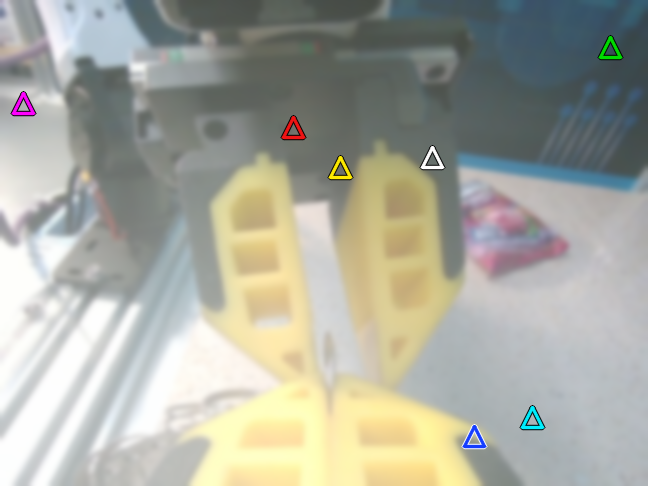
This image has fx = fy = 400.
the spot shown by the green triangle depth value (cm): 58
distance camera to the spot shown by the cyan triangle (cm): 29
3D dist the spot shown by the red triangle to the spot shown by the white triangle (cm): 4
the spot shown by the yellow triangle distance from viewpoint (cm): 13
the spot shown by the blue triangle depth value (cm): 6
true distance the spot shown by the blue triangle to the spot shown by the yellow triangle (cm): 9
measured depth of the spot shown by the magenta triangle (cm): 59
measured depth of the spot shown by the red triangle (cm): 11
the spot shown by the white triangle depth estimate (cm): 10
